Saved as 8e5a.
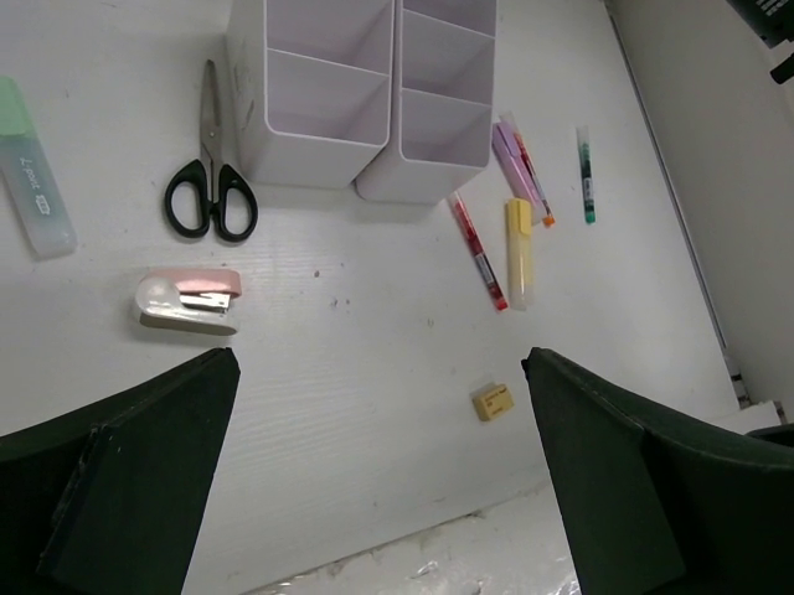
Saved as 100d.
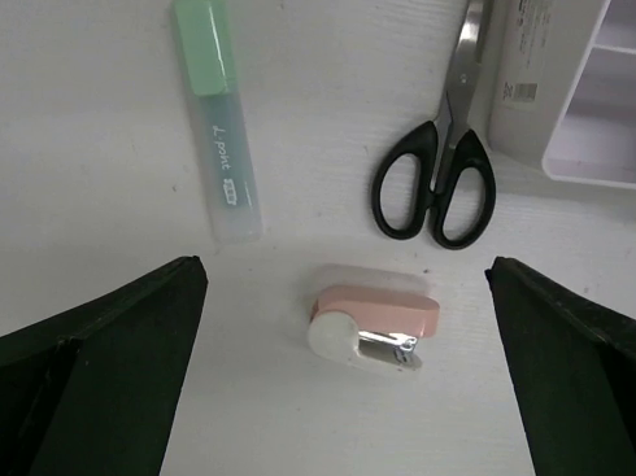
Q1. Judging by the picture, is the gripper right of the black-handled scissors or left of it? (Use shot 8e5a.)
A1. right

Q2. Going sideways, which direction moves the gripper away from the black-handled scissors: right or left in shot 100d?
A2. left

